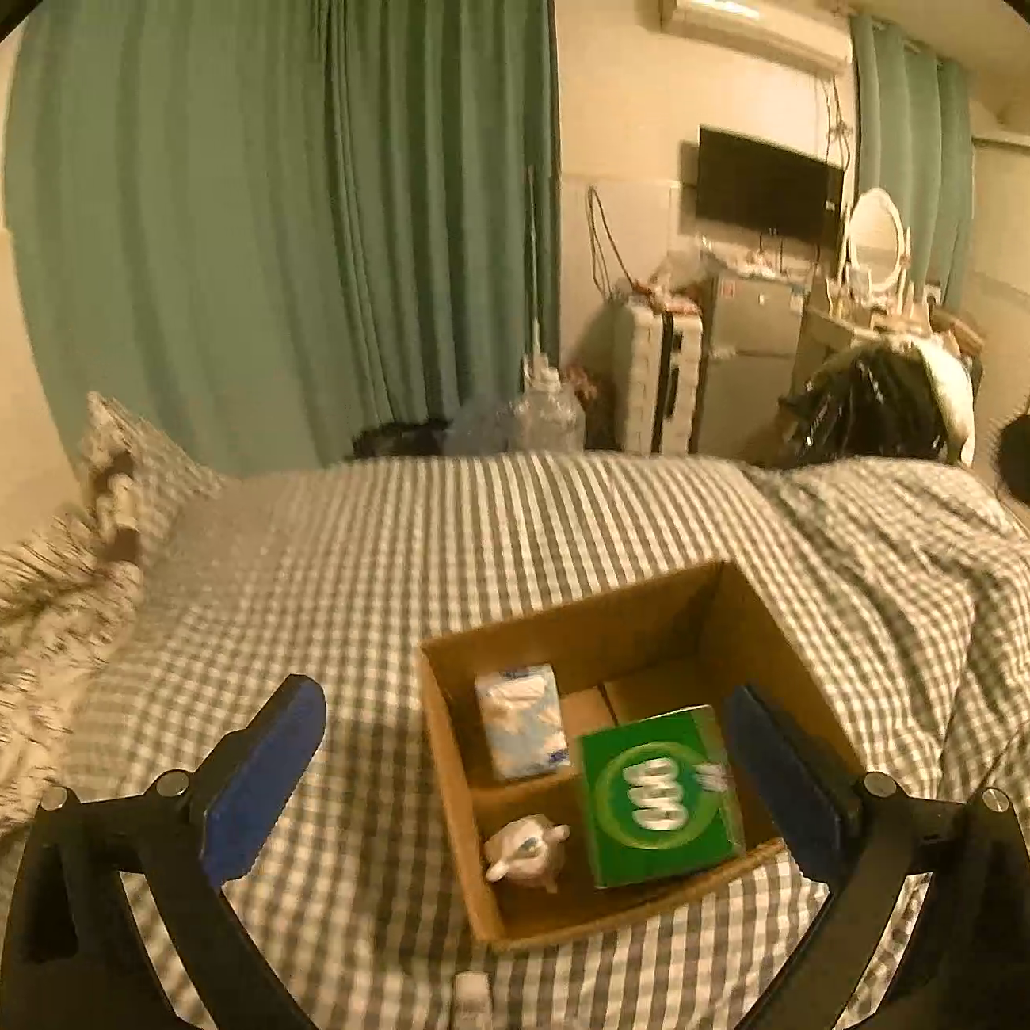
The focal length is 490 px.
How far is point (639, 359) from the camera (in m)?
1.639
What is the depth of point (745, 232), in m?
1.648
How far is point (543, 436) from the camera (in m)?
1.562
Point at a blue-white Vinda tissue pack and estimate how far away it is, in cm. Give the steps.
Position in the image: (521, 719)
Endpoints: (484, 731), (560, 715)
Apparent size = sqrt((560 - 484)^2 + (731 - 715)^2) = 78 px
True size: about 5.2 cm
Depth = focal length * true size / apparent size = 490 * 5.2 / 78 = 32.7 cm
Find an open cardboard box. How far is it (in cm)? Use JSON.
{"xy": [766, 634], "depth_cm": 28.6}
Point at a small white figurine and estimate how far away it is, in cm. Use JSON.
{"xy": [526, 852], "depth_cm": 23.4}
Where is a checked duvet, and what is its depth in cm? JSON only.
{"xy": [384, 571], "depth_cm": 48.0}
